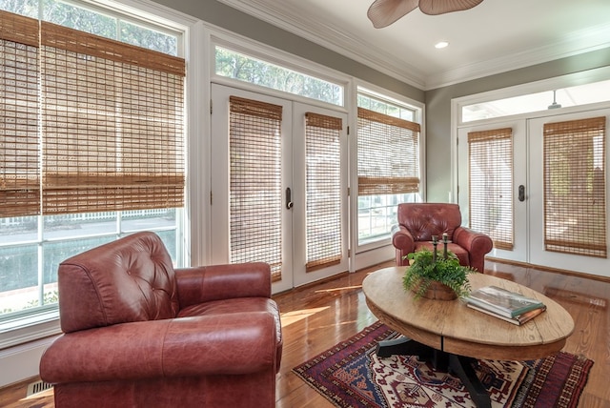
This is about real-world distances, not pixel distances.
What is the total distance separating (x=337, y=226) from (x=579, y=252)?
2.91m

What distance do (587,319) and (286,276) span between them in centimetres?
254

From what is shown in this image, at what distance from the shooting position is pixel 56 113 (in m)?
1.84

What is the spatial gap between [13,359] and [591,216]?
211 inches

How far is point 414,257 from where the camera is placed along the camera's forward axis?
5.74 ft

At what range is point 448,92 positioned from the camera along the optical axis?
4.61 meters

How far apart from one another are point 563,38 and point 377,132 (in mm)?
2308

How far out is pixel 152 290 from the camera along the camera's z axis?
57.0 inches

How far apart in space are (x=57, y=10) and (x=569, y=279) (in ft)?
17.2

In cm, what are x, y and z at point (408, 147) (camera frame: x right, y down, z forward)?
(155, -85, 456)

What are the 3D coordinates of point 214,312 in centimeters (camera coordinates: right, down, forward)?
(-46, 55, 154)

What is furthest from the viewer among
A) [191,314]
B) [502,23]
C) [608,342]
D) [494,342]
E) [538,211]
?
[538,211]

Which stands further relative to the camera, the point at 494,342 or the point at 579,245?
the point at 579,245

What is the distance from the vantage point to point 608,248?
11.3ft

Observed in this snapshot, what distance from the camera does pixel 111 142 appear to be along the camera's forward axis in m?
2.03

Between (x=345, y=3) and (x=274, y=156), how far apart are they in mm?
1576

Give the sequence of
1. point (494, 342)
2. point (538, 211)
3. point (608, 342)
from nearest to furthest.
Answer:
1. point (494, 342)
2. point (608, 342)
3. point (538, 211)

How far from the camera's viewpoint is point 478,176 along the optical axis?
437 cm

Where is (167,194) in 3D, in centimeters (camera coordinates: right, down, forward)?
(-103, -7, 229)

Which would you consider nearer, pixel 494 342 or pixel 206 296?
pixel 494 342

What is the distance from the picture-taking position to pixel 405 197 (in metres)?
4.66

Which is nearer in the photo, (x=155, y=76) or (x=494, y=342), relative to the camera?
(x=494, y=342)

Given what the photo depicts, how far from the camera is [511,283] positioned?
1.94m
